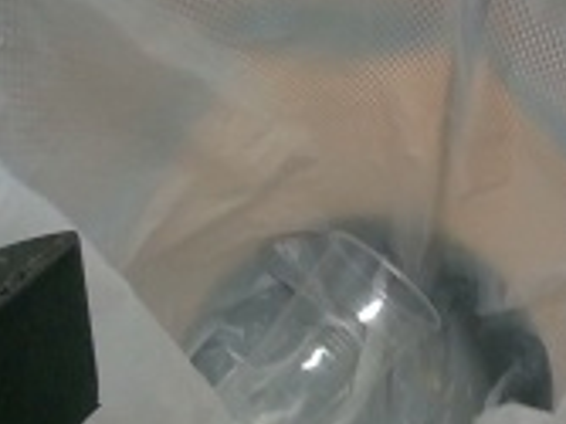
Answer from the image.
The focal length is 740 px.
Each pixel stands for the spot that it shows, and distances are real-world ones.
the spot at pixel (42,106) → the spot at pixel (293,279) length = 177 millimeters.
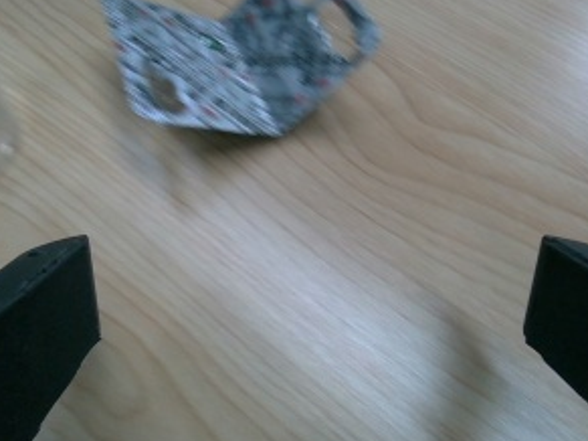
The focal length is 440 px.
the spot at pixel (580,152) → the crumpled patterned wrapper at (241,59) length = 111 millimeters.
